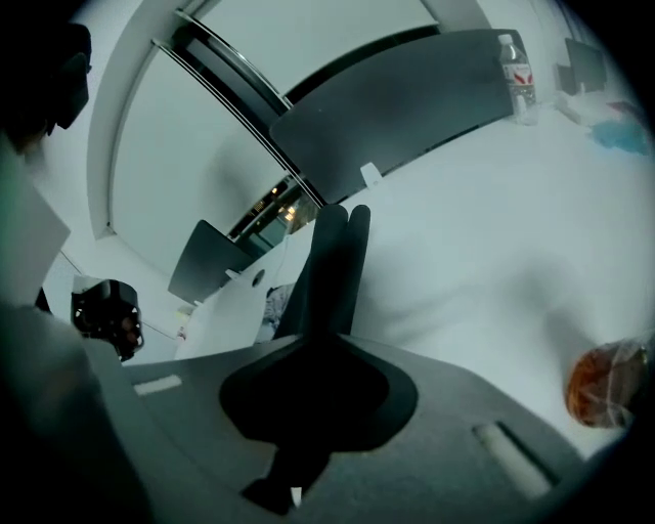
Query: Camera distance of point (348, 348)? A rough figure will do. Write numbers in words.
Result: Three inches.
